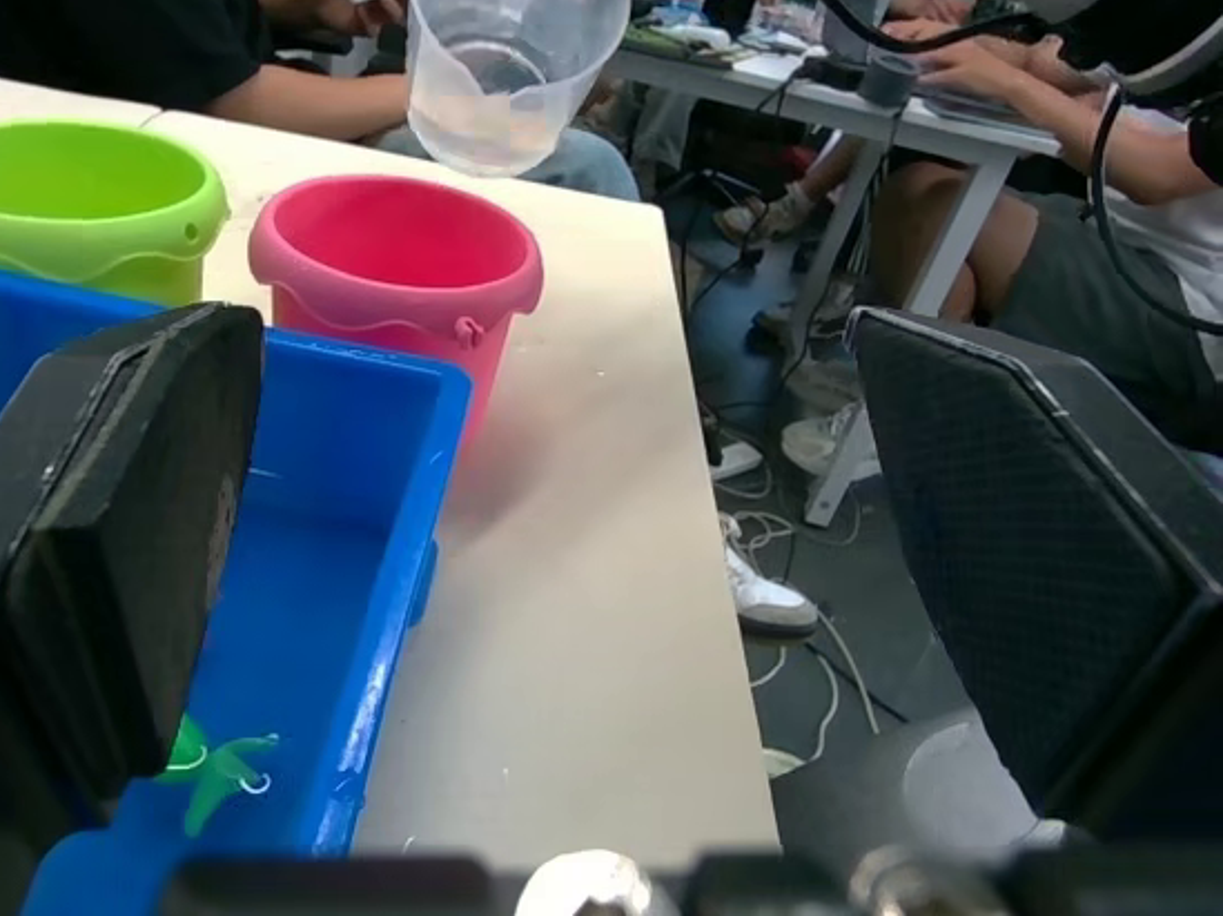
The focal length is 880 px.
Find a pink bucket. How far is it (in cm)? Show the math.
Pixel: (399, 264)
Opposite edges: (272, 197), (506, 336)
Span in pixels = √((506 − 272)² + (336 − 197)²) = 272 px
Physical span ≈ 10.7 cm
Distance from the camera = focal length × physical span / span in pixels = 880 × 10.7 / 272 = 34.6 cm
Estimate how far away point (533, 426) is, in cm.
39.7
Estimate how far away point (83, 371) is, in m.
0.069
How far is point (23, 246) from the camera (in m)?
0.291
